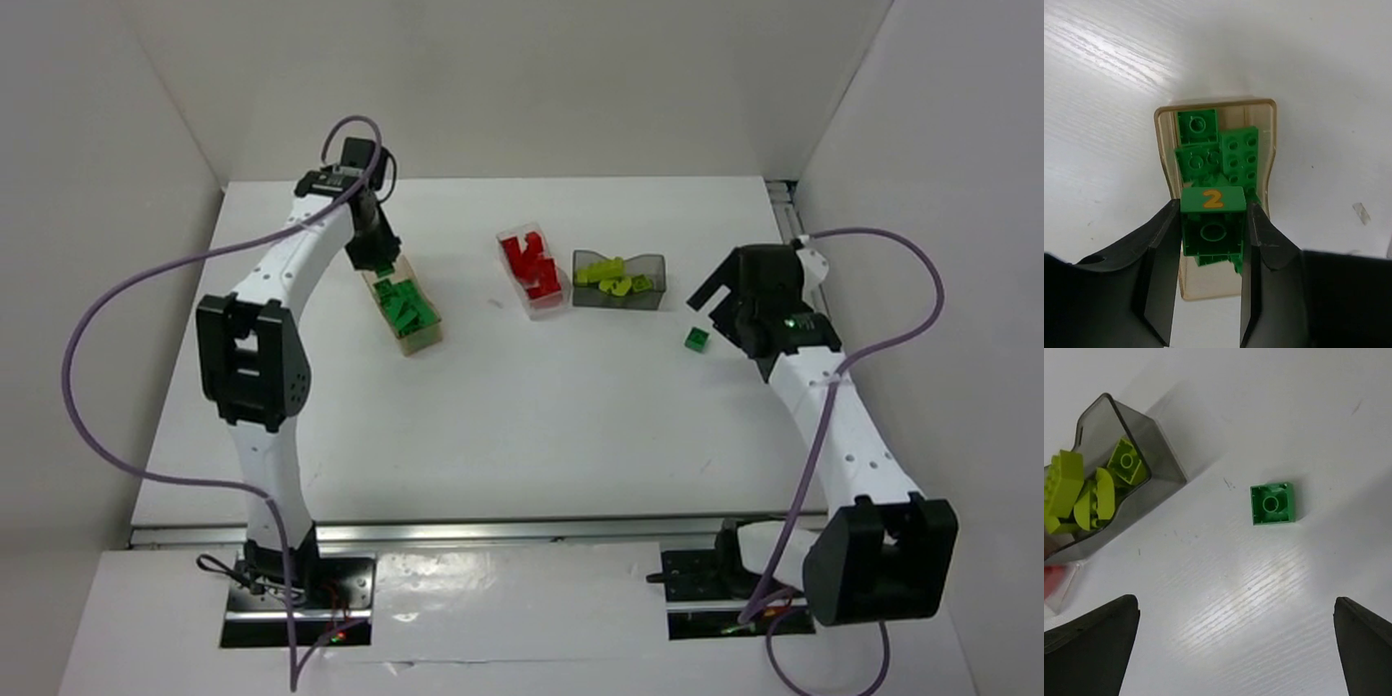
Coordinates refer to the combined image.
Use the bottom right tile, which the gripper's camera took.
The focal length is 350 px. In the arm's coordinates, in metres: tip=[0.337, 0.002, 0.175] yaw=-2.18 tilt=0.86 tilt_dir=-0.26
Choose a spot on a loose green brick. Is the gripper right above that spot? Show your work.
Loose green brick: at (1273, 504)
Going straight down, the gripper lands at: (1313, 568)
Offset right in the image ≈ -0.031 m
Offset up in the image ≈ 0.053 m
Image right, in the arm's axes = (cos(yaw), sin(yaw)) = (cos(-2.18), sin(-2.18)) = (-0.572, -0.820)
Image up, in the arm's axes = (-sin(yaw), cos(yaw)) = (0.820, -0.572)
Move = offset right × image right + offset up × image up = -0.031 × (-0.572, -0.820) + 0.053 × (0.820, -0.572) = (0.061, -0.005) m
Target = tip + move = (0.337, 0.002) + (0.061, -0.005) = (0.398, -0.003) m
Distance to move = √(0.061² + (-0.005)²) = 0.061 m
Lined up (within 0.02 m)? 0.061 ≥ 0.02, so no
